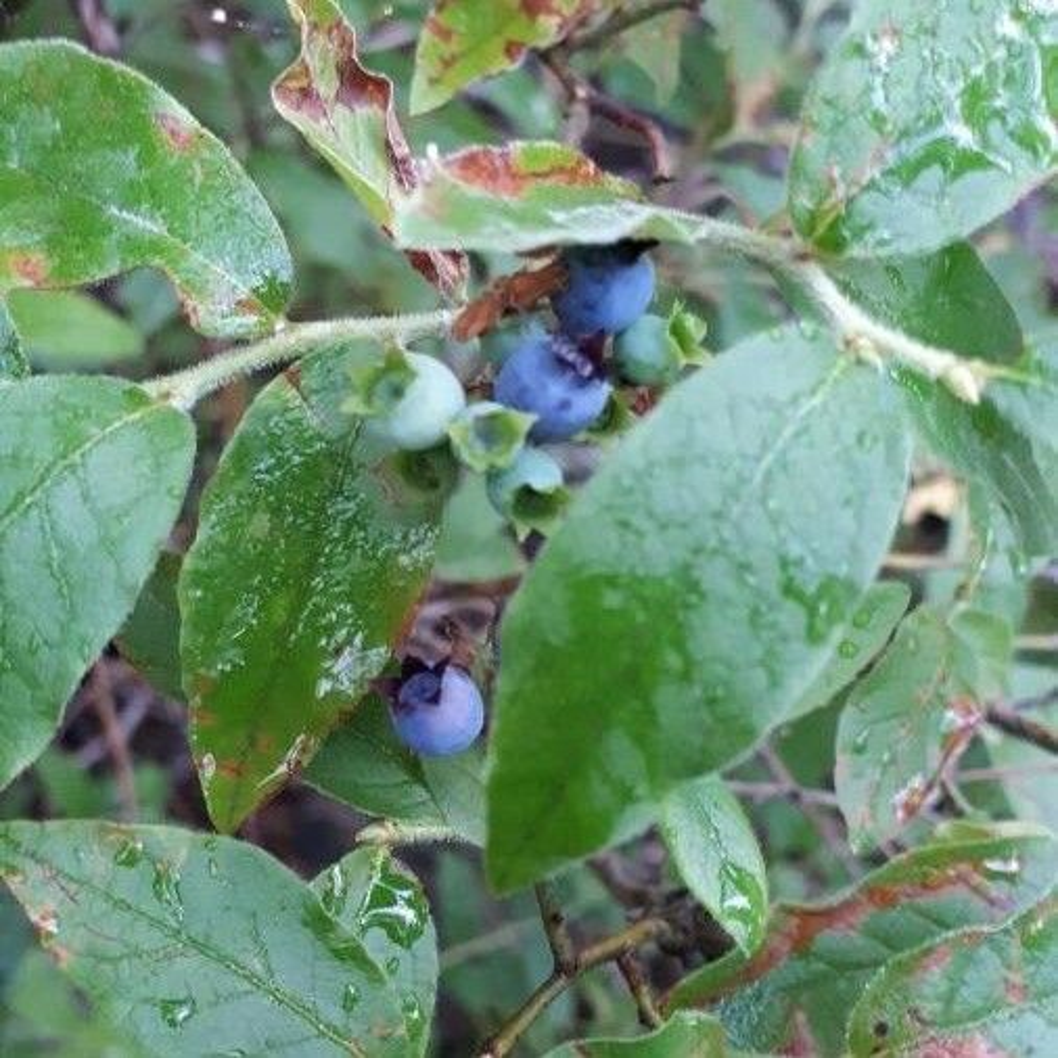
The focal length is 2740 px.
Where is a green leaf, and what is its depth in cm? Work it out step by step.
Position in the image: (691, 592)
Edges: (494, 881), (849, 362)
Apparent span = √((849 − 494)² + (881 − 362)²) = 629 px
Real span ≈ 4.3 cm
Distance from the camera = focal length × real span / apparent span = 2740 × 4.3 / 629 = 18.7 cm
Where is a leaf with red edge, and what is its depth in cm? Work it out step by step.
Position in the image: (532, 203)
Edges: (402, 199), (728, 228)
Apparent span = √((728 − 402)² + (228 − 199)²) = 327 px
Real span ≈ 2.4 cm
Distance from the camera = focal length × real span / apparent span = 2740 × 2.4 / 327 = 20.1 cm
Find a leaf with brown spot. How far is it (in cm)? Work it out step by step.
Position in the image: (293, 582)
Edges: (231, 829), (356, 343)
Apparent span = √((356 − 231)² + (829 − 343)²) = 502 px
Real span ≈ 4.2 cm
Distance from the camera = focal length × real span / apparent span = 2740 × 4.2 / 502 = 22.9 cm
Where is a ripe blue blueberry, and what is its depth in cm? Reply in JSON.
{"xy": [553, 385], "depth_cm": 20.5}
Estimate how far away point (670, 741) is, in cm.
18.8
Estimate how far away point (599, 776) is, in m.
0.188
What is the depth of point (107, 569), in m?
0.211
